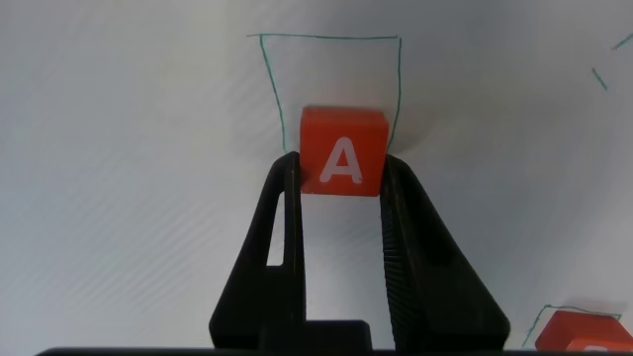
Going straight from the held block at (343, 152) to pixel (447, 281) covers 52 mm.
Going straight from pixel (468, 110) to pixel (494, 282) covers 94 mm.
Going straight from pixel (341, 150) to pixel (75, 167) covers 120 mm.
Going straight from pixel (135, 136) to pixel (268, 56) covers 66 mm.
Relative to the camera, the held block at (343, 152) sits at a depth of 109 mm.
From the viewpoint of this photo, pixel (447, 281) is 73 mm away.
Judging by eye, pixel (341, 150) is 109 mm from the camera.
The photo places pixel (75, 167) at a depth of 141 mm.
